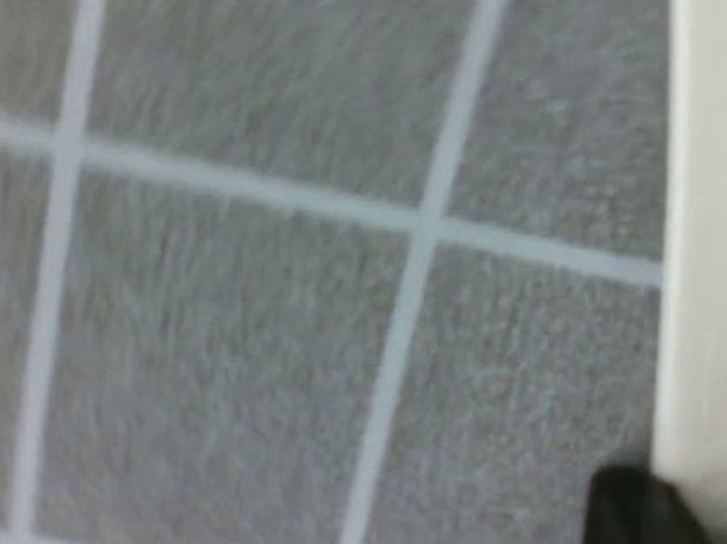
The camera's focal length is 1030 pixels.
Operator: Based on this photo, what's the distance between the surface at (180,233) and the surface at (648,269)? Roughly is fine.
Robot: About 5 centimetres.
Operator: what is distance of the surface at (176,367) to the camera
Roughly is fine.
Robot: About 12 centimetres.
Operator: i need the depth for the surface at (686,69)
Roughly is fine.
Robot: About 11 centimetres.
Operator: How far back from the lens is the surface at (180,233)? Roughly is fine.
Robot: About 11 centimetres.
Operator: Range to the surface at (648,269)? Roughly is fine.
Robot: About 11 centimetres.
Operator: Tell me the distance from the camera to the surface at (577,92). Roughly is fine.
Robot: About 11 centimetres.
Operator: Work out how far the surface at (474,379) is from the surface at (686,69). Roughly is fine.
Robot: About 4 centimetres.
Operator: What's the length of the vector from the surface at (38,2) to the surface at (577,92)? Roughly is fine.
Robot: About 6 centimetres.
